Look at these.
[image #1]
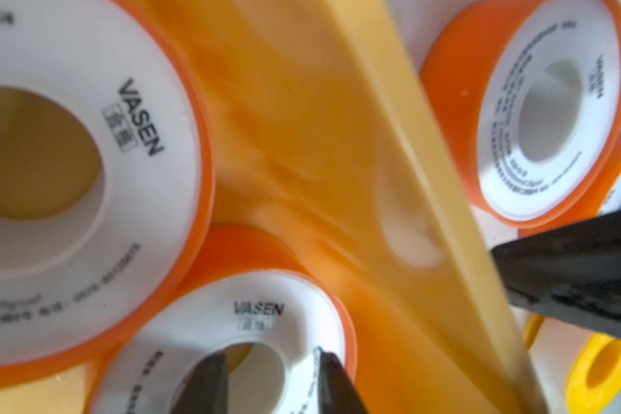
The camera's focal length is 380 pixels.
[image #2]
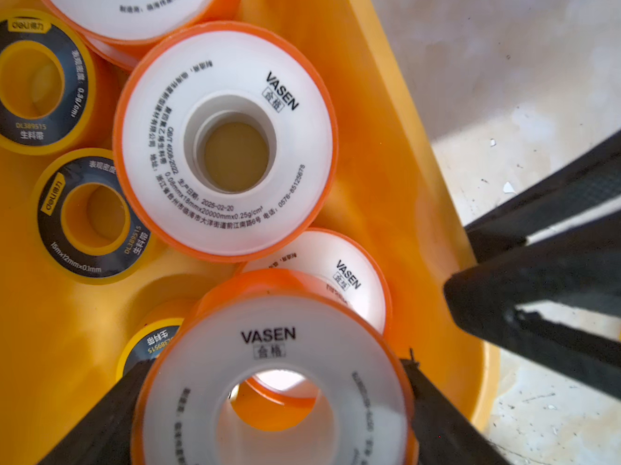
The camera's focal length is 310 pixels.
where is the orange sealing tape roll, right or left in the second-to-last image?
right

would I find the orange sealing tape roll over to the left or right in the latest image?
left

